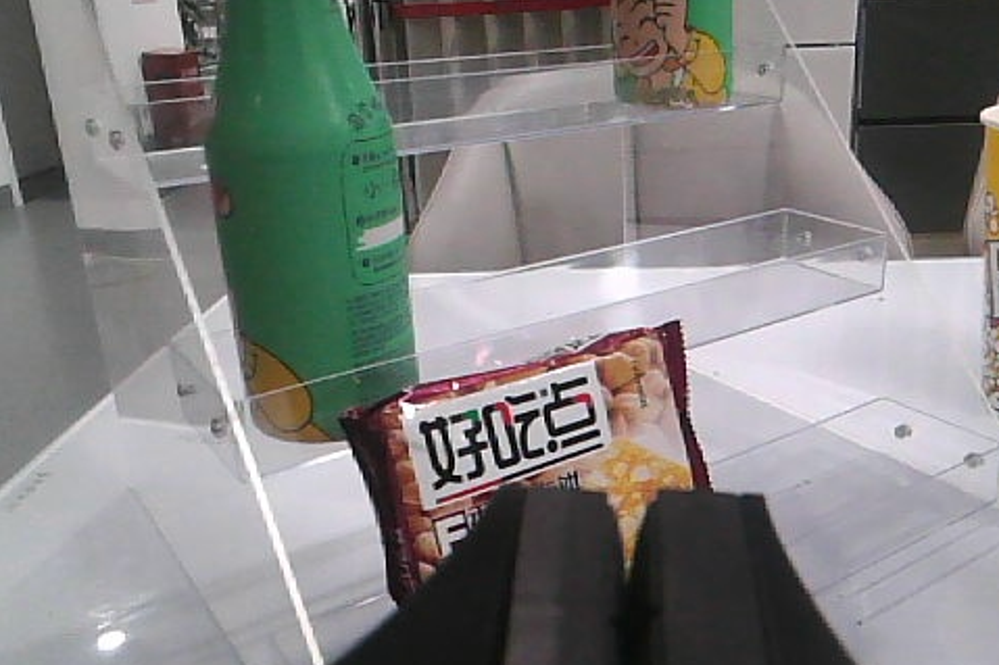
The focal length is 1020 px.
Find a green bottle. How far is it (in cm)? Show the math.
Pixel: (303, 159)
Edge pixels: (210, 167), (394, 140)
Span in the image = sqrt((394 - 210)^2 + (167 - 140)^2) = 186 px
Actual span: about 6.2 cm
Depth = focal length * actual span / span in the image = 1020 * 6.2 / 186 = 34.0 cm
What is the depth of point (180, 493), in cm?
56.0
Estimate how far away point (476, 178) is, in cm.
103.3
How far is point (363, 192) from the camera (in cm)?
35.9
